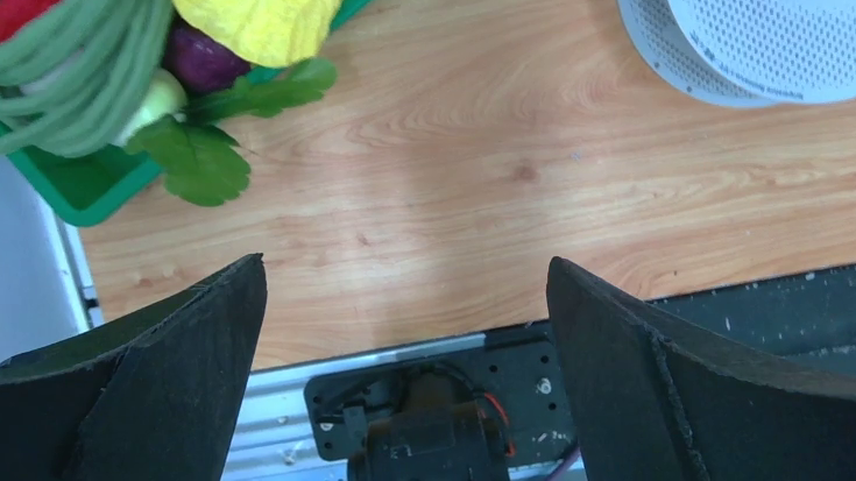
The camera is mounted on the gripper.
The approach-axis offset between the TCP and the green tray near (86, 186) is 13.7 cm.
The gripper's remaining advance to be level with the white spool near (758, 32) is 18.6 cm.
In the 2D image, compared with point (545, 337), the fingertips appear higher.
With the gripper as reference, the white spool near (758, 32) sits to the right.
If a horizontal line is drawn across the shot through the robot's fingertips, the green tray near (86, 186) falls above it.
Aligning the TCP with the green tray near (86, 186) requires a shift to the left.
